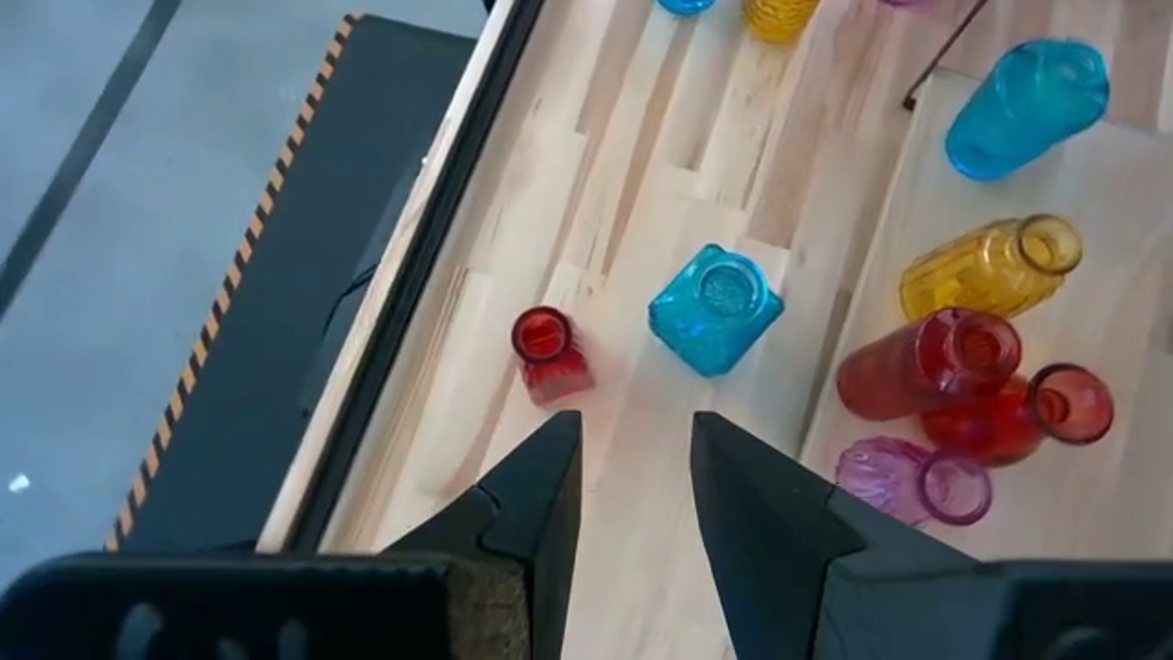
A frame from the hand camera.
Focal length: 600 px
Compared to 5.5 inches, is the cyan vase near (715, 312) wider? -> no
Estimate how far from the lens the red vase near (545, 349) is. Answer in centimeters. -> 36
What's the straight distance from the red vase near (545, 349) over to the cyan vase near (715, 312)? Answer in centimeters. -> 11
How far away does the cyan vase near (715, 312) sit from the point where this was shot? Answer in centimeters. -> 36
